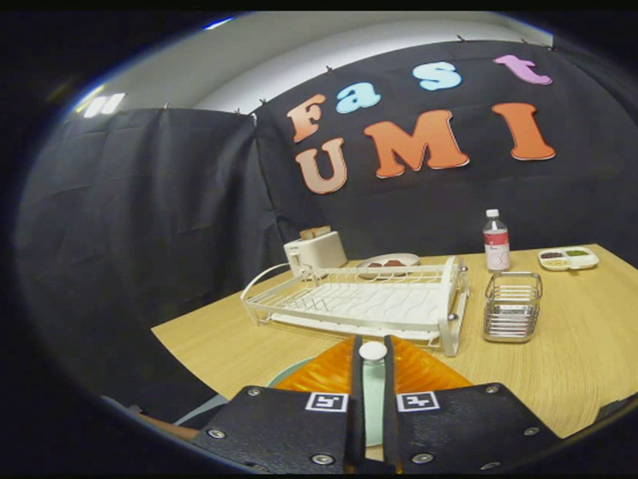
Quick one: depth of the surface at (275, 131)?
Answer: It's roughly 117.0 cm from the lens.
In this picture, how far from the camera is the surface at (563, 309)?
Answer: Roughly 23.9 cm.
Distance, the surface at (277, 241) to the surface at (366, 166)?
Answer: It's about 61.6 cm.
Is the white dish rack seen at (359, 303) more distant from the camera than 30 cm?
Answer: yes
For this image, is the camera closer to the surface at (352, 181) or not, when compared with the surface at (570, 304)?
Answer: no
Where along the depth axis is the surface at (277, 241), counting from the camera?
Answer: Roughly 124.4 cm from the viewpoint.
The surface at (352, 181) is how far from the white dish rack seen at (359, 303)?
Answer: About 60.3 cm apart.
